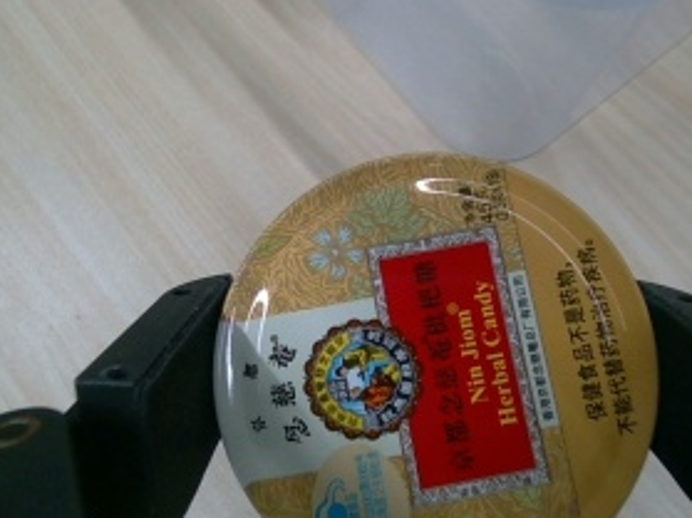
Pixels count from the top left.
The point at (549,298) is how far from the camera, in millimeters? 78 mm.
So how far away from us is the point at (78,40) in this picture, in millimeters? 213 mm.
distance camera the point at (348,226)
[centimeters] 8.1 cm.
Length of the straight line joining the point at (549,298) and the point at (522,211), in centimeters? 1.4 cm.
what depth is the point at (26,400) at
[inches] 7.1 in.
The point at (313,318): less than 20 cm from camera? Yes.
